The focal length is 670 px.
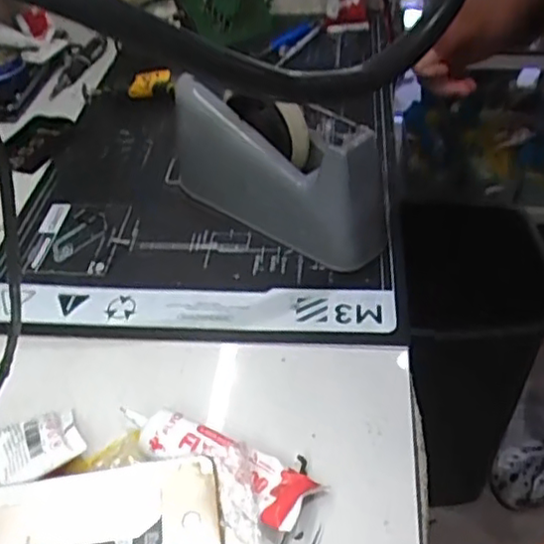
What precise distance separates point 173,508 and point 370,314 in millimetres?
204

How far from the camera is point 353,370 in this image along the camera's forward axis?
1.514 ft

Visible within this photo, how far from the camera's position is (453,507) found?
1178 millimetres

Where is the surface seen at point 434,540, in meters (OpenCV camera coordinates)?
(0.272, 0.450, 1.112)

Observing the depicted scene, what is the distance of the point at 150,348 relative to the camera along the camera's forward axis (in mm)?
488

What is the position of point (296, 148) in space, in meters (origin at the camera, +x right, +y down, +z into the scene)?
(0.020, -0.103, 0.556)

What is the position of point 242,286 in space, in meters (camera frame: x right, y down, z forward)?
(-0.023, 0.011, 0.526)

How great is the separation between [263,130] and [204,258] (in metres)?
0.116

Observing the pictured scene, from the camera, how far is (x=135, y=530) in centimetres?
35.9

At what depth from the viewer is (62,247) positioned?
57.8 centimetres

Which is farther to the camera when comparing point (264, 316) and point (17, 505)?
point (264, 316)

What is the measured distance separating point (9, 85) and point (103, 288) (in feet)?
1.198

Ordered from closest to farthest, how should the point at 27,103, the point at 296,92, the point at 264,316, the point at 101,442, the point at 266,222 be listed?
the point at 296,92
the point at 101,442
the point at 264,316
the point at 266,222
the point at 27,103

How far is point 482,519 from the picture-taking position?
3.764 ft

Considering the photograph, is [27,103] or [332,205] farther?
[27,103]

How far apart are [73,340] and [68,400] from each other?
5.2 cm

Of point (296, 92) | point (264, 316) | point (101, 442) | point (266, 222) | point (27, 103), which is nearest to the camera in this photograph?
point (296, 92)

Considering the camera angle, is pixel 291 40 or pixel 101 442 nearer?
pixel 101 442

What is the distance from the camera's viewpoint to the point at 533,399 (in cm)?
138.0

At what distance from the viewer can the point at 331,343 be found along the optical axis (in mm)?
478

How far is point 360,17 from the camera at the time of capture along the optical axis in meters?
0.973

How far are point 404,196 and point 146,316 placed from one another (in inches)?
29.20

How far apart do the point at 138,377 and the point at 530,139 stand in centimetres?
125.5
